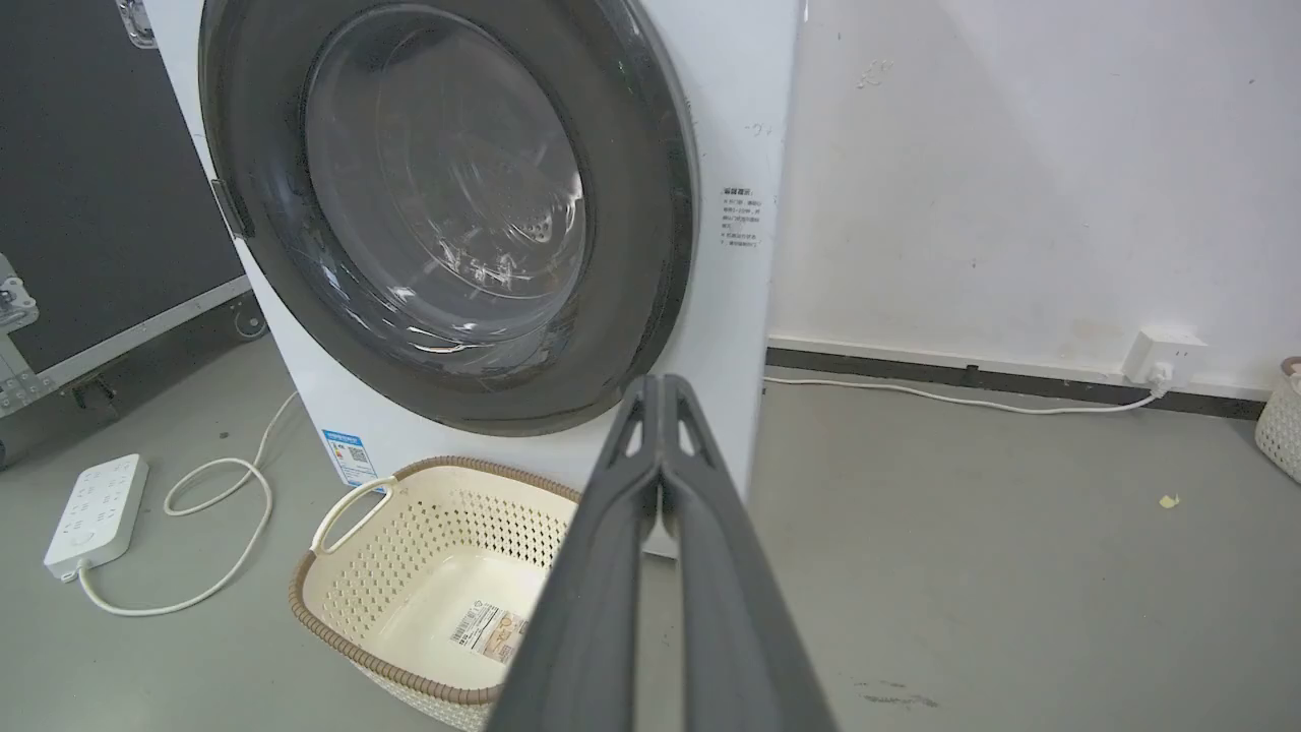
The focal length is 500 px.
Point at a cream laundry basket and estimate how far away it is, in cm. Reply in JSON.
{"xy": [418, 593], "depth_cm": 63.5}
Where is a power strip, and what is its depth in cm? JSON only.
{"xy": [110, 509], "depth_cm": 73.8}
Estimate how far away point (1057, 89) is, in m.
0.709
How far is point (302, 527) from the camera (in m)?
0.735
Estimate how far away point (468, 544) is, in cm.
68.1
